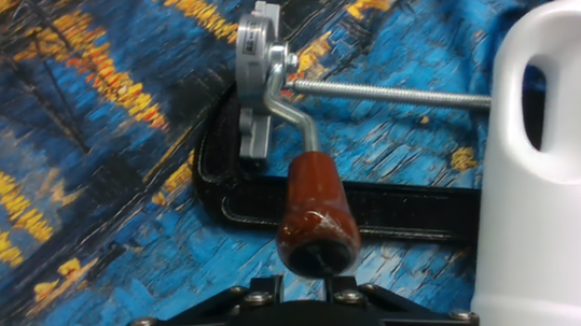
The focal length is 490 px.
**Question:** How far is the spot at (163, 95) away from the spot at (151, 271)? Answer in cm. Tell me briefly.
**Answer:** About 16.0 cm.

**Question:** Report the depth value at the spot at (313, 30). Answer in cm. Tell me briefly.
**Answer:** I'd estimate 47.1 cm.

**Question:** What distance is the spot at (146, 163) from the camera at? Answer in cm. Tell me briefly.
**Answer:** The depth is 42.9 cm.

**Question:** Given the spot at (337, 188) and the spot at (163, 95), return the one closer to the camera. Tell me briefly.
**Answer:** Closer: the spot at (337, 188)

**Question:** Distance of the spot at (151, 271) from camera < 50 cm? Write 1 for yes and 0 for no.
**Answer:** 1

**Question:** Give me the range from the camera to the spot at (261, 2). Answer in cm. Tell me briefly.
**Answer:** 43.8 cm.

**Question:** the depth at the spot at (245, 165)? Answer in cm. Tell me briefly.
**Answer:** Around 41.4 cm.

